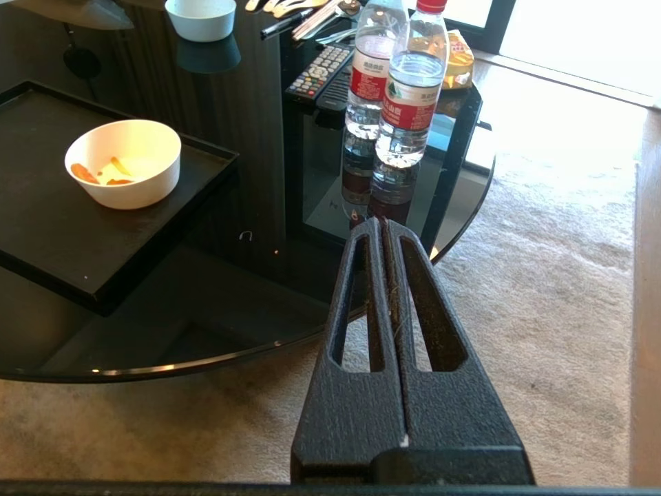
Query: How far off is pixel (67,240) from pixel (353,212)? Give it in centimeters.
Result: Straight line: 30.2 centimeters.
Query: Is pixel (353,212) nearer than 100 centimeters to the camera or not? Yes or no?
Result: Yes.
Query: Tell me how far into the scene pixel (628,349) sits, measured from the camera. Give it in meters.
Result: That's 0.929 meters.
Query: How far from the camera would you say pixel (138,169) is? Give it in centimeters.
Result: The camera is 54.4 centimeters from pixel (138,169).
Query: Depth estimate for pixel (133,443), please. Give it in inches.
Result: 29.9 inches or so.
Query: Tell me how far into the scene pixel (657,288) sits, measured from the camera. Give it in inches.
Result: I'd say 41.5 inches.
